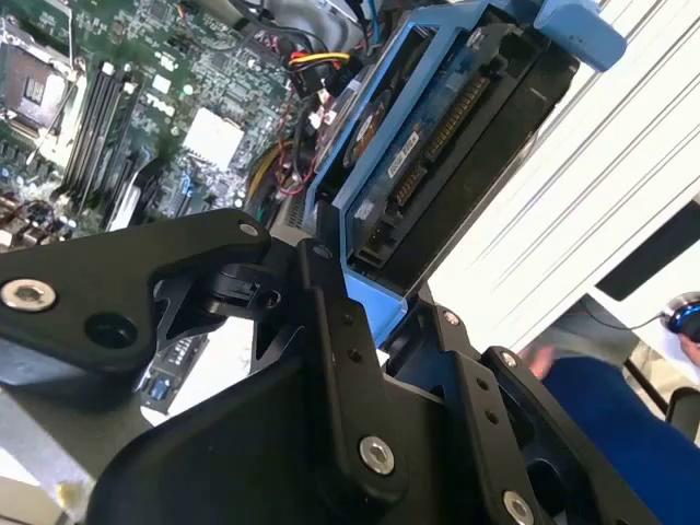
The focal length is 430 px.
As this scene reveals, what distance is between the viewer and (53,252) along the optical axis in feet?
0.240

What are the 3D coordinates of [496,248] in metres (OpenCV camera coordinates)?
(0.166, -0.015, 0.488)

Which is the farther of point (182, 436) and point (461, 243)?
point (461, 243)

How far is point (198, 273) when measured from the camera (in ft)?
0.304

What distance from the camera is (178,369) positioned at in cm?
43.1

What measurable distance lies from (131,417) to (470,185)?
9.4 cm

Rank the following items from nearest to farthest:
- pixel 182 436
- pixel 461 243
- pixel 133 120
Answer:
pixel 182 436 < pixel 133 120 < pixel 461 243

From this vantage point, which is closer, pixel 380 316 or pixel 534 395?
pixel 534 395

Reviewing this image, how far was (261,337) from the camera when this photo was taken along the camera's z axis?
0.106 metres

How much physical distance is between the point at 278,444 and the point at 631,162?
19.24 inches

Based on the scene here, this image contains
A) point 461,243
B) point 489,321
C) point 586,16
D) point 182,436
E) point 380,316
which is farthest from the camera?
point 489,321

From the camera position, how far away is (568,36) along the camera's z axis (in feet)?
0.323

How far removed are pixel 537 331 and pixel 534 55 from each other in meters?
0.509

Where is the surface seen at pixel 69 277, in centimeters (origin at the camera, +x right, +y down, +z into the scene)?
(-4.6, 0.3, 7.0)

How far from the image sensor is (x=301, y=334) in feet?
0.296

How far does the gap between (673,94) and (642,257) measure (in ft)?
0.916

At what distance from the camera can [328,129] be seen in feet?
1.073

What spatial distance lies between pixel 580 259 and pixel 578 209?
6.5cm

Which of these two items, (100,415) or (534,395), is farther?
(534,395)

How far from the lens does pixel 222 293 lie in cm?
10.2

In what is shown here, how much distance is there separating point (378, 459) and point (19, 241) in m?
0.527

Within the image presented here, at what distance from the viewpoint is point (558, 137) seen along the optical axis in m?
0.425

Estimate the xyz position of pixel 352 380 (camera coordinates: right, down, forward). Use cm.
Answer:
(0.1, 2.1, 7.6)
